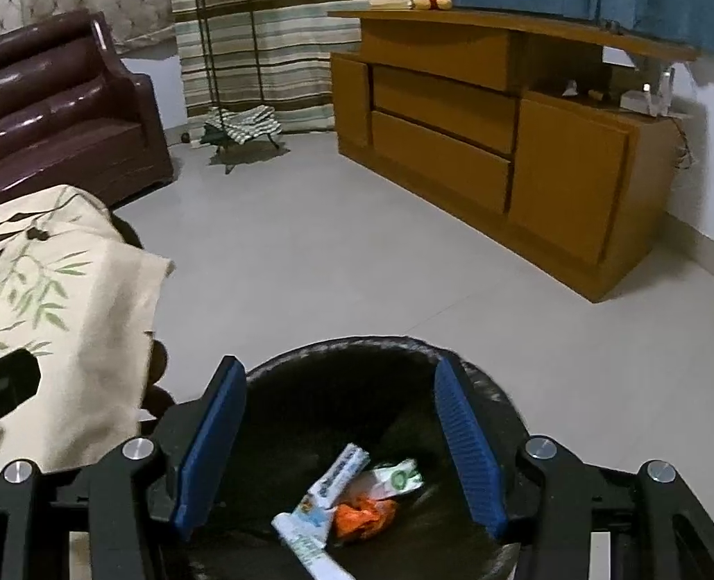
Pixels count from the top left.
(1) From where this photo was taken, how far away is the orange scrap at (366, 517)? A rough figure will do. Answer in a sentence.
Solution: The orange scrap at (366, 517) has a depth from the camera of 33 centimeters.
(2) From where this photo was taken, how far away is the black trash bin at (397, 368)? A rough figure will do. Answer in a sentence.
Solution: The black trash bin at (397, 368) has a depth from the camera of 34 centimeters.
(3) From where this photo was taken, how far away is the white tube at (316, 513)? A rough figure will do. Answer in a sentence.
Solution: The white tube at (316, 513) has a depth from the camera of 33 centimeters.
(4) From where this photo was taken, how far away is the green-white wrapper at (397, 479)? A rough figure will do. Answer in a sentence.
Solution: The green-white wrapper at (397, 479) has a depth from the camera of 37 centimeters.
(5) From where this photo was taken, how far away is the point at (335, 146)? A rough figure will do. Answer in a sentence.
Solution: The point at (335, 146) has a depth from the camera of 206 centimeters.
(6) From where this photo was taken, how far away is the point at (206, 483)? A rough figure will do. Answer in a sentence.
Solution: The point at (206, 483) has a depth from the camera of 8 centimeters.
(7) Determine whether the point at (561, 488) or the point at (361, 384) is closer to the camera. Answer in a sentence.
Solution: When the point at (561, 488) and the point at (361, 384) are compared by distance to the camera, the closer is the point at (561, 488).
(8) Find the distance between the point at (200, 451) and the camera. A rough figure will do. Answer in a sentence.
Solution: The range from the camera to the point at (200, 451) is 8 centimeters.
